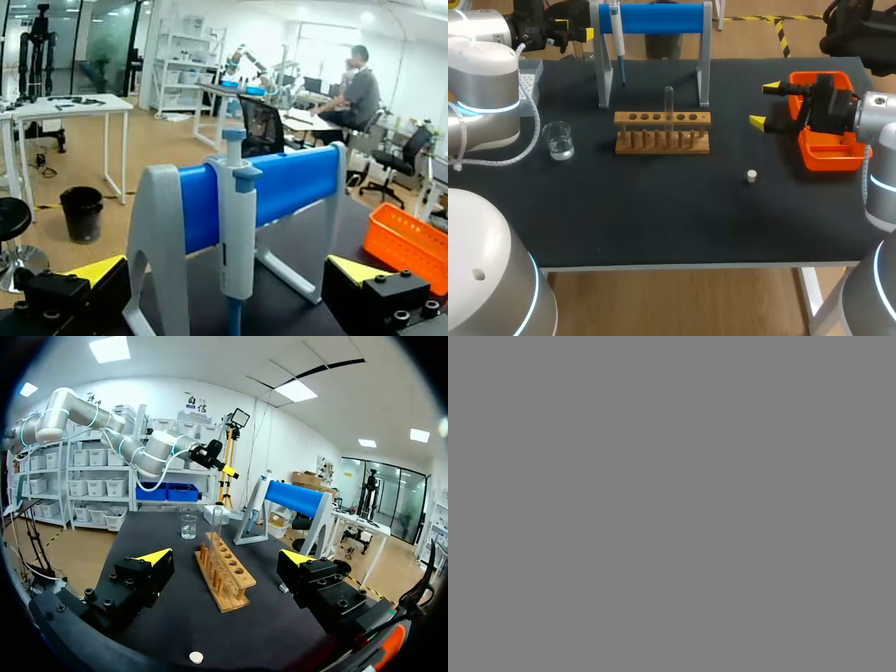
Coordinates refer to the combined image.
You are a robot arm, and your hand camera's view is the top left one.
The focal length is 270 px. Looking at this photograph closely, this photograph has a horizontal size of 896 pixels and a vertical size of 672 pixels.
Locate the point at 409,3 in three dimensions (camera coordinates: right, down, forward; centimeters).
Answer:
(253.6, -223.6, 247.8)

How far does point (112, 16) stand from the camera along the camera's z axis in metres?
4.549

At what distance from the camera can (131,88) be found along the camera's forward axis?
5.358 meters

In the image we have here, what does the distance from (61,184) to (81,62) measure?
12.443ft

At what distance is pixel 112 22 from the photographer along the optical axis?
4606 mm

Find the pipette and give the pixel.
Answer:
(239, 220)

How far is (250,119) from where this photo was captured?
4.870 ft

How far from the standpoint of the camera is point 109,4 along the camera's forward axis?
4.382 metres

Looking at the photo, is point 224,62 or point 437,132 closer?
point 437,132

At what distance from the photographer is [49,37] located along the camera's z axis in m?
2.137

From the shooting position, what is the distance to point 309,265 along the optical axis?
51.2 centimetres

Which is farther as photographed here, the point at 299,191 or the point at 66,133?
the point at 66,133

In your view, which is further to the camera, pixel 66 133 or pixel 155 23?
pixel 155 23

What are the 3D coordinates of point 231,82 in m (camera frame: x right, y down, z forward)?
(0.106, -1.190, 3.619)

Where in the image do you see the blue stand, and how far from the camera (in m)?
(294, 184), 0.289 m

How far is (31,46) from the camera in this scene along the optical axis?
6.755 feet

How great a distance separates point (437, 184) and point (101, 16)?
19.396ft

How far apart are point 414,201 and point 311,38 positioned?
4.025 m

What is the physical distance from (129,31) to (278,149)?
505.5cm
